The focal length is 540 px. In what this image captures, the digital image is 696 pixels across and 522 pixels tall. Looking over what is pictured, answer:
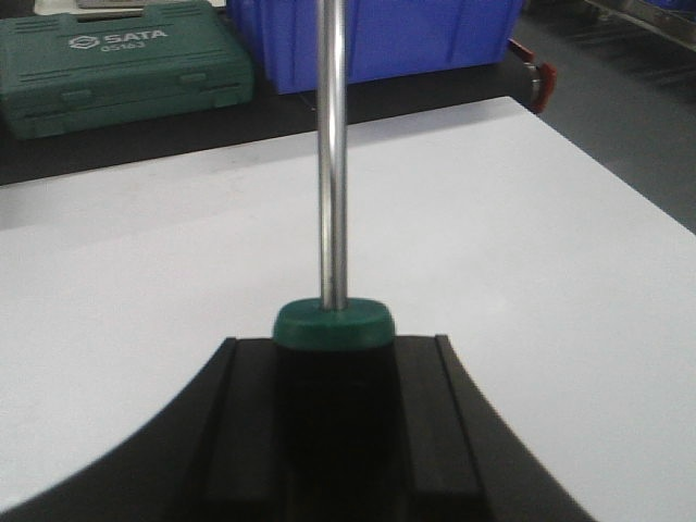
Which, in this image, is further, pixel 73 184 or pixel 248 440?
pixel 73 184

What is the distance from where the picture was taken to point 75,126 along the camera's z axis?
757 millimetres

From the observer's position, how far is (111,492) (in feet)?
0.21

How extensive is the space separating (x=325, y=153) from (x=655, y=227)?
75.6 cm

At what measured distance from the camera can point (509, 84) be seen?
1.00m

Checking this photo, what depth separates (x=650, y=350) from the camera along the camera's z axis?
582 millimetres

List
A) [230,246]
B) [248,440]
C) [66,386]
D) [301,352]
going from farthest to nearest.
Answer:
[230,246] → [66,386] → [301,352] → [248,440]

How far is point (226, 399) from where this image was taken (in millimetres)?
87

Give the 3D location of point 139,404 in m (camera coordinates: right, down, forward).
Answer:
(-0.184, 0.157, 0.505)

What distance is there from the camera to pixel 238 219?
71.0 centimetres

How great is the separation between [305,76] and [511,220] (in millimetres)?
396

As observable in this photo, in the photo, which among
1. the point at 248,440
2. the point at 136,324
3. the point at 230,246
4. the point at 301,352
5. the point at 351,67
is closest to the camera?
the point at 248,440

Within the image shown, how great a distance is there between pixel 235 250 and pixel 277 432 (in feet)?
1.96

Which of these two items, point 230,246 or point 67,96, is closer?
point 230,246

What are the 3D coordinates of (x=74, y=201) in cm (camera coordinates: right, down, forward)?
(-34.9, -4.6, 71.8)

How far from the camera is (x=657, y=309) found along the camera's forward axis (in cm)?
62.7

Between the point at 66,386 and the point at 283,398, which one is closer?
the point at 283,398

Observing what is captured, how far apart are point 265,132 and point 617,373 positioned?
58.5 cm

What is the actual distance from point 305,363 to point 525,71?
1.04 m

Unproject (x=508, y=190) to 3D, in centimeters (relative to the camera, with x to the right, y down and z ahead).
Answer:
(25.0, -6.7, 78.5)

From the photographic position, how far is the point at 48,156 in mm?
752

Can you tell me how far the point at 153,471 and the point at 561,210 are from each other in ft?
2.53

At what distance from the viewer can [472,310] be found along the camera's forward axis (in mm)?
613
